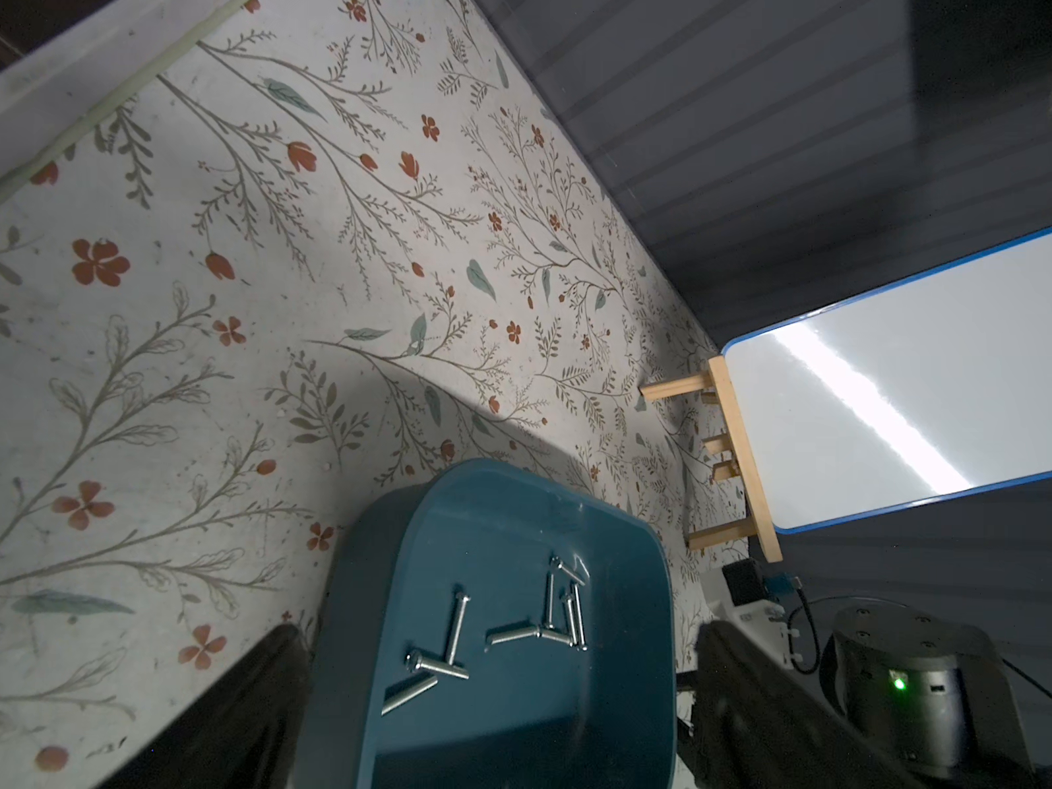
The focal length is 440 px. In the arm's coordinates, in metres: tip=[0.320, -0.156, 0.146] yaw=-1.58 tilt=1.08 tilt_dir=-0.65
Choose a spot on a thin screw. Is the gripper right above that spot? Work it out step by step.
Thin screw: pixel (460, 609)
Where the gripper would land: (258, 602)
Gap right in the picture ≈ 0.104 m
Gap up in the picture ≈ -0.010 m
Picture right, in the arm's axes = (cos(yaw), sin(yaw)) = (cos(-1.58), sin(-1.58)) = (-0.009, -1.000)
Picture up, in the arm's axes = (-sin(yaw), cos(yaw)) = (1.000, -0.009)
Move = gap right × picture right + gap up × picture up = 0.104 × (-0.009, -1.000) + (-0.010) × (1.000, -0.009) = (-0.011, -0.104) m
Target = tip + move = (0.320, -0.156) + (-0.011, -0.104) = (0.309, -0.260) m
Length of the move = √((-0.011)² + (-0.104)²) = 0.105 m
Lined up (within 0.02 m)? 0.105 ≥ 0.02, so no
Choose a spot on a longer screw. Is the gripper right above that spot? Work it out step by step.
Longer screw: pixel (421, 663)
Where the gripper would land: (258, 602)
Gap right in the picture ≈ 0.078 m
Gap up in the picture ≈ -0.031 m
Picture right, in the arm's axes = (cos(yaw), sin(yaw)) = (cos(-1.58), sin(-1.58)) = (-0.009, -1.000)
Picture up, in the arm's axes = (-sin(yaw), cos(yaw)) = (1.000, -0.009)
Move = gap right × picture right + gap up × picture up = 0.078 × (-0.009, -1.000) + (-0.031) × (1.000, -0.009) = (-0.032, -0.078) m
Target = tip + move = (0.320, -0.156) + (-0.032, -0.078) = (0.288, -0.234) m
Length of the move = √((-0.032)² + (-0.078)²) = 0.084 m
Lined up (within 0.02 m)? 0.084 ≥ 0.02, so no
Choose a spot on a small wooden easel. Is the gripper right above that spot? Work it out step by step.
Small wooden easel: pixel (711, 380)
Where the gripper would land: (258, 602)
Gap right in the picture ≈ 0.378 m
Gap up in the picture ≈ 0.167 m
Picture right, in the arm's axes = (cos(yaw), sin(yaw)) = (cos(-1.58), sin(-1.58)) = (-0.009, -1.000)
Picture up, in the arm's axes = (-sin(yaw), cos(yaw)) = (1.000, -0.009)
Move = gap right × picture right + gap up × picture up = 0.378 × (-0.009, -1.000) + 0.167 × (1.000, -0.009) = (0.164, -0.380) m
Target = tip + move = (0.320, -0.156) + (0.164, -0.380) = (0.484, -0.536) m
Length of the move = √(0.164² + (-0.380)²) = 0.414 m
Lined up (within 0.02 m)? 0.414 ≥ 0.02, so no
